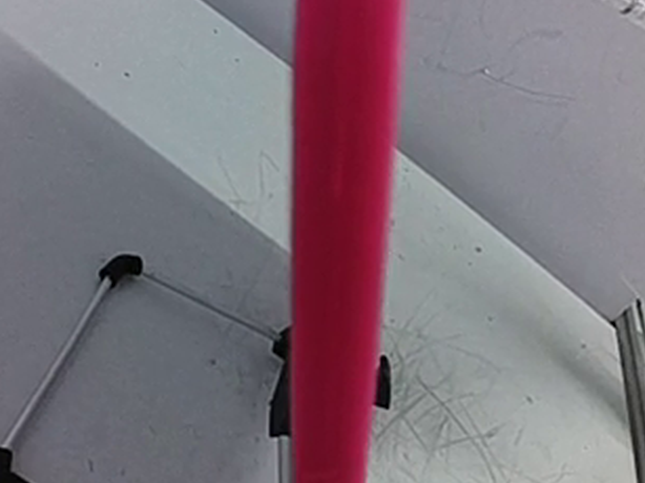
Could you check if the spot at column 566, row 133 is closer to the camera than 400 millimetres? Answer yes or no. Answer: no
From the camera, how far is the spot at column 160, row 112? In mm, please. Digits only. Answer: 505
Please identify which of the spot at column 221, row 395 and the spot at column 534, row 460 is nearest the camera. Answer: spot at column 221, row 395
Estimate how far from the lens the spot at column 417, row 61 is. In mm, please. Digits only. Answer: 680
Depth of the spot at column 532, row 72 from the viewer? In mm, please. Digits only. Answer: 652
